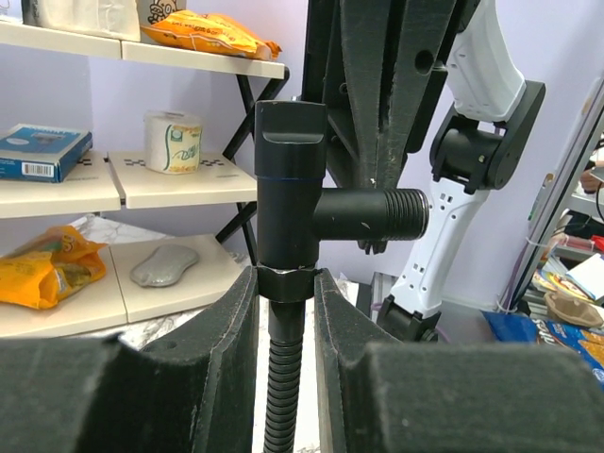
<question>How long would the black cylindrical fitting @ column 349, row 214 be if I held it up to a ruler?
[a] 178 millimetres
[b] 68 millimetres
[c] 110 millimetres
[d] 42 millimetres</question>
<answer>d</answer>
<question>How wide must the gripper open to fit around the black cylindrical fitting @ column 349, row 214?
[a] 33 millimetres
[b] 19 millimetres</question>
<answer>b</answer>
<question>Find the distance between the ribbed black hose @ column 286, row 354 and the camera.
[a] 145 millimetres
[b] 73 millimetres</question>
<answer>a</answer>
